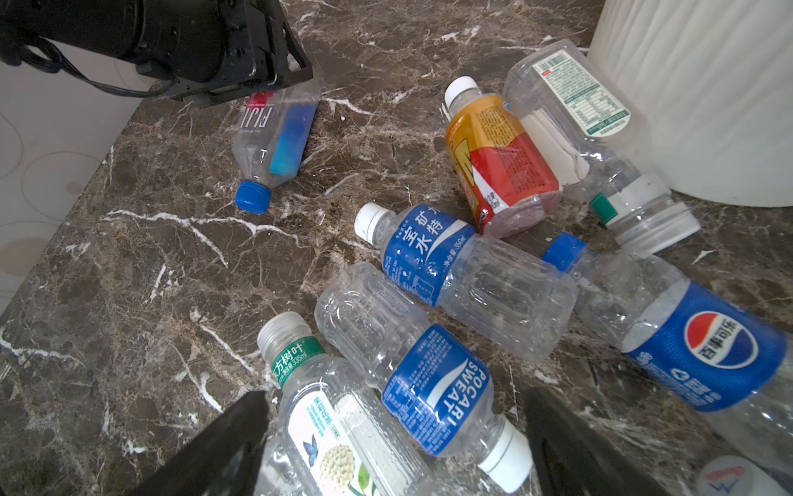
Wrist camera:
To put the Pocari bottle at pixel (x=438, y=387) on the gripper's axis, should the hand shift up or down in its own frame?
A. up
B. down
B
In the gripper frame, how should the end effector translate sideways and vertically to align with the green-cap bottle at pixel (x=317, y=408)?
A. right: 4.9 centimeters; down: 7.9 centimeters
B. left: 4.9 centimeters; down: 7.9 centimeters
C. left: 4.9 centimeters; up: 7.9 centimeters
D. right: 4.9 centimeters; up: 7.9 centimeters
B
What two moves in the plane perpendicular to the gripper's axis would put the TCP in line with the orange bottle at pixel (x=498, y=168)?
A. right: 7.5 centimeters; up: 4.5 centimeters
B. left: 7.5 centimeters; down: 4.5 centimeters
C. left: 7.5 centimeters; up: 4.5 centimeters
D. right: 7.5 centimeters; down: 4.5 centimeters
A
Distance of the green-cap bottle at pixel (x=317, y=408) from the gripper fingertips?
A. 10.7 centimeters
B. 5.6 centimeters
A
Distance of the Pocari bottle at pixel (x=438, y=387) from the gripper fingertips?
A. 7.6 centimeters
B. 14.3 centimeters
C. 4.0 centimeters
A
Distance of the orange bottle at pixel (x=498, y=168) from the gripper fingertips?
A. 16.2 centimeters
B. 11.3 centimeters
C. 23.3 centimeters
A
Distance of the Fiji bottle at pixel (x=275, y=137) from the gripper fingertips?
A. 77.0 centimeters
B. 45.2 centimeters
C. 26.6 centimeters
C
